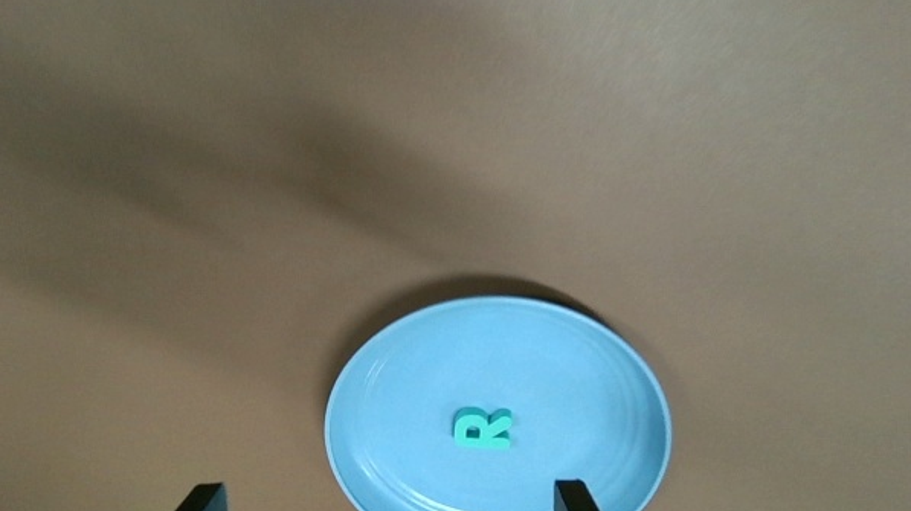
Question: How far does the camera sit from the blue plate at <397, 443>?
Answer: 36.6 cm

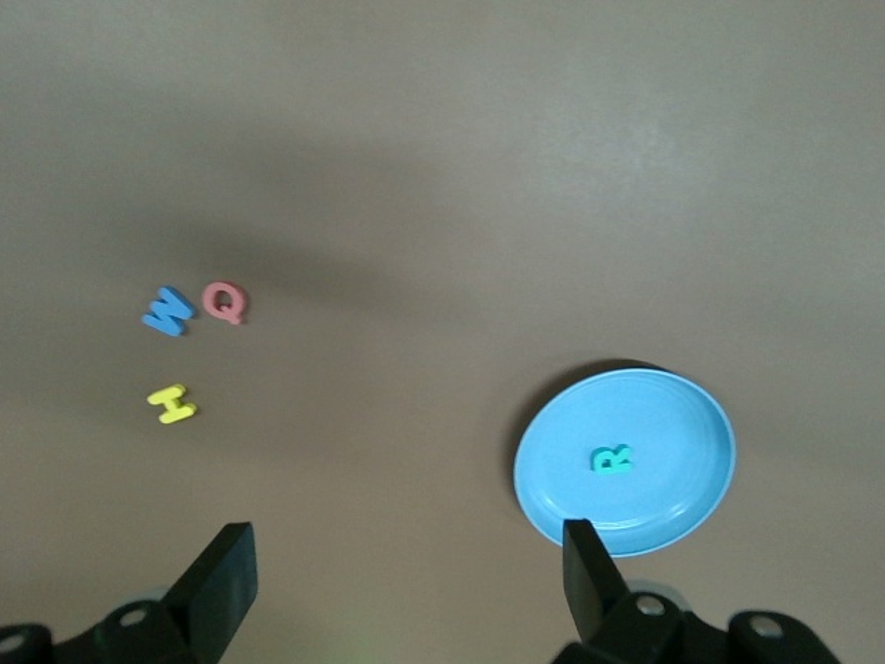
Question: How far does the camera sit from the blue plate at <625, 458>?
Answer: 49.5 cm

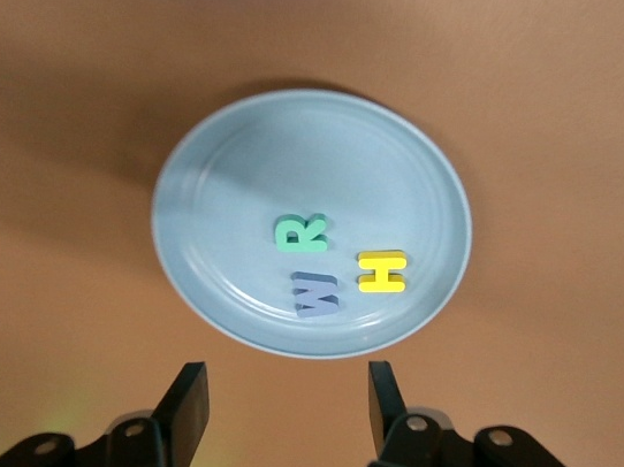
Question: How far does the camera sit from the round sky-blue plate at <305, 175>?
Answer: 27.5 cm

